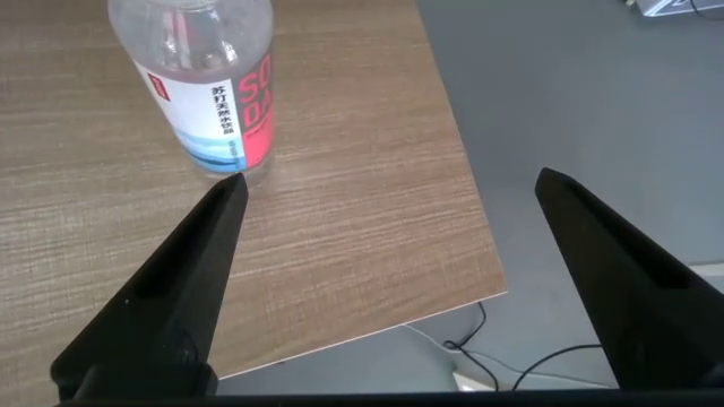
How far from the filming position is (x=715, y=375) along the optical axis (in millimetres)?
61

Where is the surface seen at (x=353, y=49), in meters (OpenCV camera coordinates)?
(-0.006, -0.138, 0.330)

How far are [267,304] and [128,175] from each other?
134 mm

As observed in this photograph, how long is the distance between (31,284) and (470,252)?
1.003ft

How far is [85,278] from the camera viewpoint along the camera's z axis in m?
0.232

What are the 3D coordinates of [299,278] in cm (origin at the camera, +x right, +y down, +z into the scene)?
(-4.4, 5.6, 26.7)

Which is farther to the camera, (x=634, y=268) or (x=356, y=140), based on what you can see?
(x=356, y=140)

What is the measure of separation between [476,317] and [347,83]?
969 mm

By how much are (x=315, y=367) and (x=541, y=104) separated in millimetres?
1197

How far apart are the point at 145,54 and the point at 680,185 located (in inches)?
70.72

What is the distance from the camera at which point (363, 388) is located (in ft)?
3.200

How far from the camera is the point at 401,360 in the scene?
39.98 inches

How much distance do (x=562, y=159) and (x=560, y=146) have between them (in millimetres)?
54

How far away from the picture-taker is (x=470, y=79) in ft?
4.319

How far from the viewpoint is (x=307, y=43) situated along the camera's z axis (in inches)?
12.64

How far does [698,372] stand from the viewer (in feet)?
0.205

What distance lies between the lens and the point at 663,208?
1.323m

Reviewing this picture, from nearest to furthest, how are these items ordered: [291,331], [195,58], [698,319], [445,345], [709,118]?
[698,319] < [195,58] < [291,331] < [445,345] < [709,118]

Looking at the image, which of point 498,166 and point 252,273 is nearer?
point 252,273

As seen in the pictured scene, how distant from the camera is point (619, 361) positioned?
0.269 feet

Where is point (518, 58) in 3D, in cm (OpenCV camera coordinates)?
(61.0, -55.3, 139.8)

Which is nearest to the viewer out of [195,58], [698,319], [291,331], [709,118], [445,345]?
[698,319]
